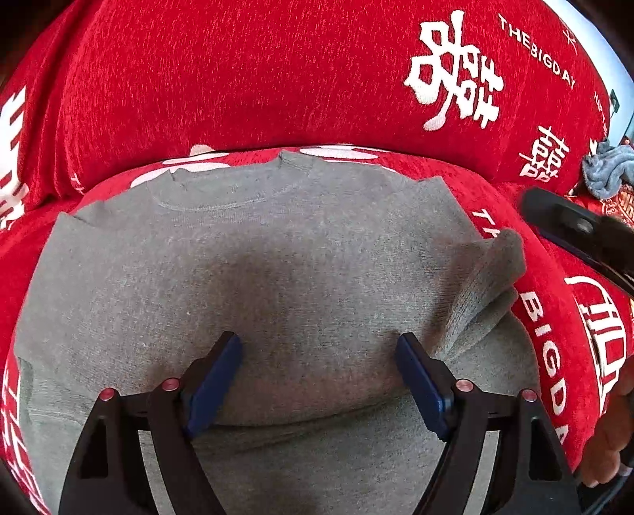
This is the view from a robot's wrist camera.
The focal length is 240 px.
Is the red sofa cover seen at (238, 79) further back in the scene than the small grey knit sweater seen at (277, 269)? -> Yes
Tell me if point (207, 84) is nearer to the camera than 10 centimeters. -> No
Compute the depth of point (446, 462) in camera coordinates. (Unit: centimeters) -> 4.1
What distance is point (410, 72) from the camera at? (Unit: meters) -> 0.203
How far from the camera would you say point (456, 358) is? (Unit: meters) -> 0.124
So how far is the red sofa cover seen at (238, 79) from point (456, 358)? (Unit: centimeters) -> 31.3
